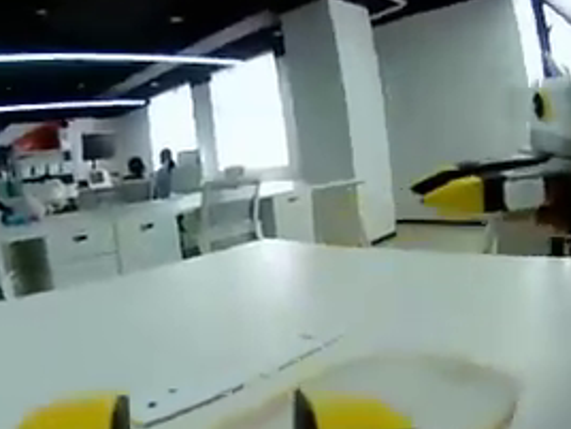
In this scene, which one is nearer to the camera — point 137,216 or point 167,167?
point 137,216

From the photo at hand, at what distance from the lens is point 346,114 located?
4548 millimetres

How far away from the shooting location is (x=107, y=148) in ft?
16.492

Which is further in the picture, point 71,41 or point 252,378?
point 71,41

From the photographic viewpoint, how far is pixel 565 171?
31.0 cm

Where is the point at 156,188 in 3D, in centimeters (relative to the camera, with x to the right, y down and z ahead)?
(-136.1, -26.8, 461.8)

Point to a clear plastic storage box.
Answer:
(446, 408)

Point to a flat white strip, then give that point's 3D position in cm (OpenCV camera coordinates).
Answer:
(237,374), at (-4.9, 18.0, 48.1)

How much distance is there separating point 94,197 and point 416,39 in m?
4.130

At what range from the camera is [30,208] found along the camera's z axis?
110.24 inches

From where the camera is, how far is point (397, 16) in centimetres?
517.7

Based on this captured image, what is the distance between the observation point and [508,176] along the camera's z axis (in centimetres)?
32.9

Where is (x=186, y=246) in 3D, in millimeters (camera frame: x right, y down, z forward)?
(-656, 216, 2937)

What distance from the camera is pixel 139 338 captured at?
603 mm

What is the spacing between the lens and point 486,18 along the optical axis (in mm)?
4434

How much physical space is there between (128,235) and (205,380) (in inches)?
82.55

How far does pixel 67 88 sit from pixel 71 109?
0.290m

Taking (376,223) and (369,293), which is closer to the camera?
(369,293)

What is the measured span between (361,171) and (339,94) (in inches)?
32.41
